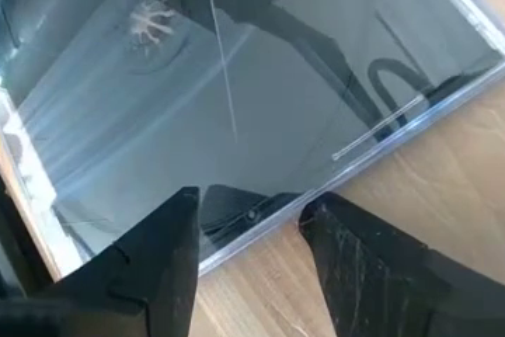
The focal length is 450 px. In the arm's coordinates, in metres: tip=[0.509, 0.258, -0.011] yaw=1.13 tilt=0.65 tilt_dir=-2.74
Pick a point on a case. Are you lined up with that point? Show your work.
Case: at (225, 34)
Going straight down, the gripper lands at: (257, 215)
Error right in the picture: about -0.006 m
Error up in the picture: about 0.044 m
Picture right, in the arm's axes = (cos(yaw), sin(yaw)) = (cos(1.13), sin(1.13)) = (0.427, 0.904)
Picture up, in the arm's axes = (-sin(yaw), cos(yaw)) = (-0.904, 0.427)
Move = error right * picture right + error up * picture up = -0.006 * (0.427, 0.904) + 0.044 * (-0.904, 0.427) = (-0.042, 0.013) m
New position = tip + move = (0.509, 0.258) + (-0.042, 0.013) = (0.467, 0.271) m
Length of the move = sqrt((-0.042)^2 + 0.013^2) = 0.044 m
Lined up (within 0.02 m)? 0.044 >= 0.02, so no
